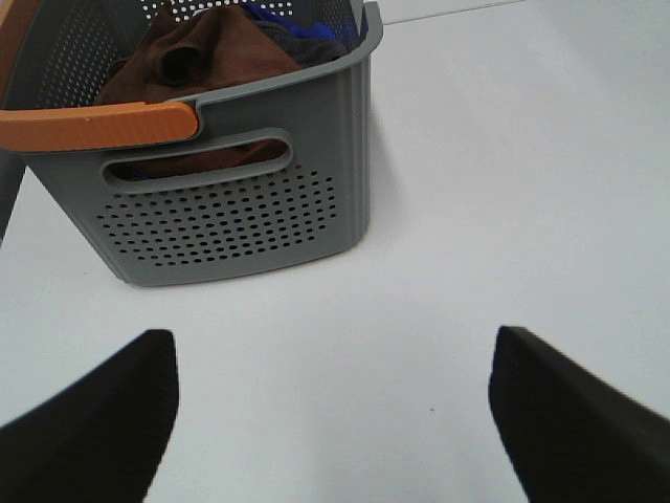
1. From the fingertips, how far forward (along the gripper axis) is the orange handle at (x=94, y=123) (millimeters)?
196 mm
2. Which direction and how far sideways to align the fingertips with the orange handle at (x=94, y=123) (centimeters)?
left: 13.2 cm
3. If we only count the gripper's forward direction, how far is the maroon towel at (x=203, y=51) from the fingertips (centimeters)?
36.4 cm
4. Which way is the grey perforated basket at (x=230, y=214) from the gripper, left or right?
left
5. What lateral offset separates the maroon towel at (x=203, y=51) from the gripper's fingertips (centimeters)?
left: 10.4 cm
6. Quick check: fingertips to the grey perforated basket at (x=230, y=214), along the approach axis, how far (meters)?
0.256 m
